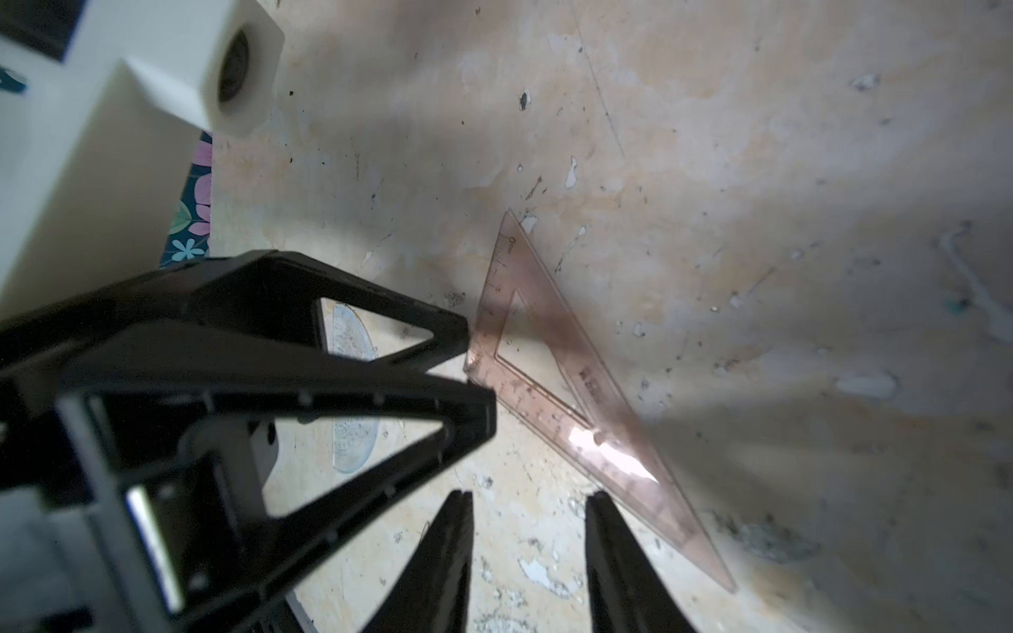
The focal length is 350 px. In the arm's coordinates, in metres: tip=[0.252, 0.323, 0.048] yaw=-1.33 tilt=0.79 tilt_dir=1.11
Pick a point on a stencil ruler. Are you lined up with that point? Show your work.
Stencil ruler: at (599, 438)
Spot straight below the gripper: (592, 461)
Error right in the picture ≈ 0.002 m
Error up in the picture ≈ 0.009 m
Picture right, in the arm's axes = (cos(yaw), sin(yaw)) = (cos(-1.33), sin(-1.33)) = (0.238, -0.971)
Picture up, in the arm's axes = (-sin(yaw), cos(yaw)) = (0.971, 0.238)
Move = error right × picture right + error up × picture up = 0.002 × (0.238, -0.971) + 0.009 × (0.971, 0.238) = (0.009, 0.000) m
Goal = tip + move = (0.252, 0.323) + (0.009, 0.000) = (0.261, 0.323) m
Distance to move = √(0.009² + 0.000²) = 0.009 m
Lined up (within 0.02 m)? 0.009 < 0.02, so yes
